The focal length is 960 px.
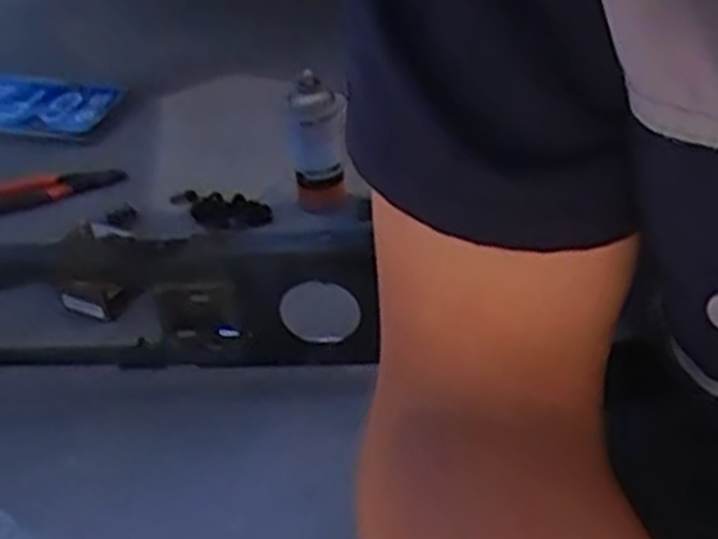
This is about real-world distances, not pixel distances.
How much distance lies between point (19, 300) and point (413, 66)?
0.98 meters

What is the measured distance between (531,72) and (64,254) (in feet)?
3.21

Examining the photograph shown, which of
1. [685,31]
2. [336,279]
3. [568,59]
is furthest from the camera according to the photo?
[336,279]

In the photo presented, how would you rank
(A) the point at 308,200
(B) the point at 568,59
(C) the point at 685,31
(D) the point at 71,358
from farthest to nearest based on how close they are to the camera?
(A) the point at 308,200, (D) the point at 71,358, (B) the point at 568,59, (C) the point at 685,31

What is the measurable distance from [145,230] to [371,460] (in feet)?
3.26

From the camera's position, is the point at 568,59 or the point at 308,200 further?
the point at 308,200

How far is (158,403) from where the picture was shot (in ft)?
3.23

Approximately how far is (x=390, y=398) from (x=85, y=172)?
1068 millimetres

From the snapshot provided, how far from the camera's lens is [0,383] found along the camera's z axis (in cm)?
106.0

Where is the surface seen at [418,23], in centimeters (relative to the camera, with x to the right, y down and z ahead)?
(1.6, -6.8, 26.6)

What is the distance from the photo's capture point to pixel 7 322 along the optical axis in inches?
44.06

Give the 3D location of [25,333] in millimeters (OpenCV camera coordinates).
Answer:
(-381, 72, 1111)

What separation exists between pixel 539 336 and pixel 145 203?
107.5 centimetres

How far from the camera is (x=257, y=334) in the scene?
964 mm

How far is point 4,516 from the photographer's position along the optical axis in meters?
0.93

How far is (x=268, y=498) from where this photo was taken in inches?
35.30

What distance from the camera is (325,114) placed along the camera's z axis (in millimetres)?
1177

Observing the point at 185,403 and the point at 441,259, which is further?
the point at 185,403

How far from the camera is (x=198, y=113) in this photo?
1478 millimetres

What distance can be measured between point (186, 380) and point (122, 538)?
17.3cm

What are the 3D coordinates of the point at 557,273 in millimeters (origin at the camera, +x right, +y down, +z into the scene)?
(56, 1, 273)

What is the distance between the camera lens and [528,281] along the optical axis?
0.27 m

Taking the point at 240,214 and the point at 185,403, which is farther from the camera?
the point at 240,214
